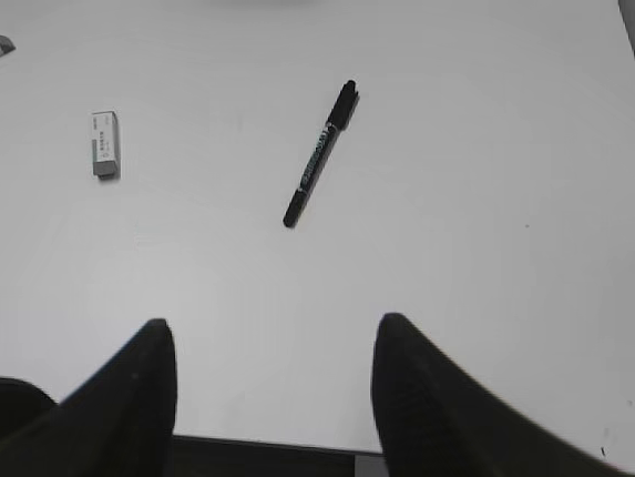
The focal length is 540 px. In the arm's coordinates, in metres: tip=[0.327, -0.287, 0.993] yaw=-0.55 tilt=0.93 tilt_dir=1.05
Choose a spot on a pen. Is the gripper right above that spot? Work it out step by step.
Pen: pixel (338, 119)
Where the gripper would land: (284, 472)
Error right in the image ~ 0.045 m
Error up in the image ~ 0.241 m
Image right, in the arm's axes = (cos(yaw), sin(yaw)) = (cos(-0.55), sin(-0.55)) = (0.853, -0.523)
Image up, in the arm's axes = (-sin(yaw), cos(yaw)) = (0.523, 0.853)
Move = error right * image right + error up * image up = 0.045 * (0.853, -0.523) + 0.241 * (0.523, 0.853) = (0.164, 0.182) m
New position = tip + move = (0.327, -0.287) + (0.164, 0.182) = (0.491, -0.105) m
Length of the move = sqrt(0.164**2 + 0.182**2) = 0.245 m
Lined up (within 0.02 m)? 0.245 >= 0.02, so no
